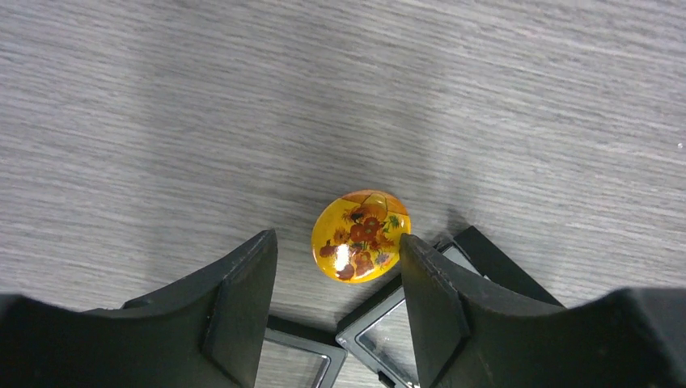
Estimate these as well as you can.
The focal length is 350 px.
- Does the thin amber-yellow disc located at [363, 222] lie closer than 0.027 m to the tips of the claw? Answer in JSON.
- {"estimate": true}
